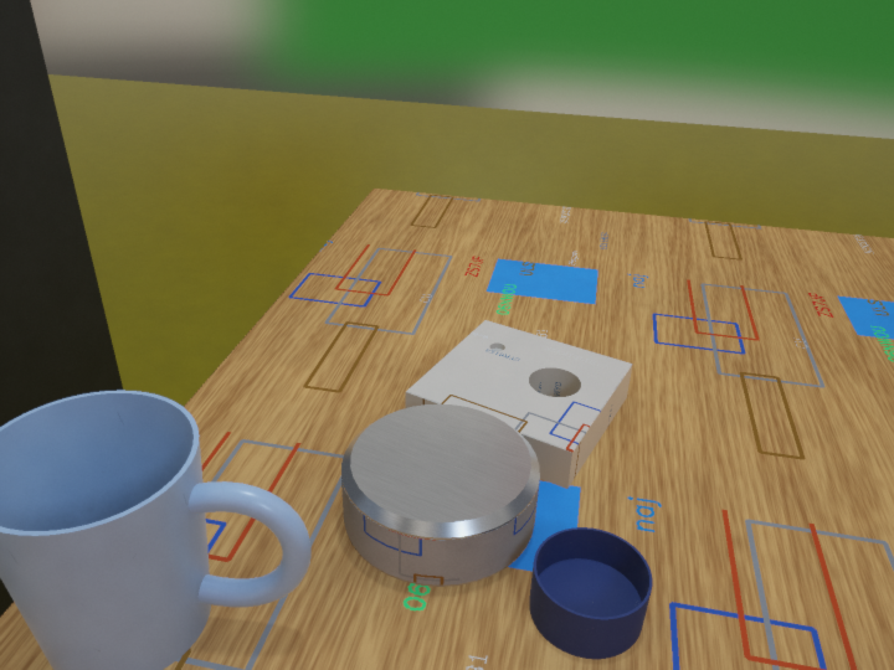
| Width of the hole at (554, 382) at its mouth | 2.7 cm |
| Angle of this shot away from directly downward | 59° |
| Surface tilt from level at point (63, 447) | 86° |
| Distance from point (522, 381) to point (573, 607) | 13.1 cm |
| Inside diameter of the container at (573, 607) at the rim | 4.3 cm |
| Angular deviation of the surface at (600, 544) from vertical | 0° |
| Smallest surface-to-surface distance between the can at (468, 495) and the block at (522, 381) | 0.5 cm |
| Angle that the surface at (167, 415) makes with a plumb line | 4° |
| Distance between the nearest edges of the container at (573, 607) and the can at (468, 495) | 1.1 cm |
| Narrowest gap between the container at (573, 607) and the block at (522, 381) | 4.7 cm |
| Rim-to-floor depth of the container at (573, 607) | 1.7 cm |
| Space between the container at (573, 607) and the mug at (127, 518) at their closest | 8.4 cm |
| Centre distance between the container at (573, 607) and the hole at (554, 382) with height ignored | 12.6 cm |
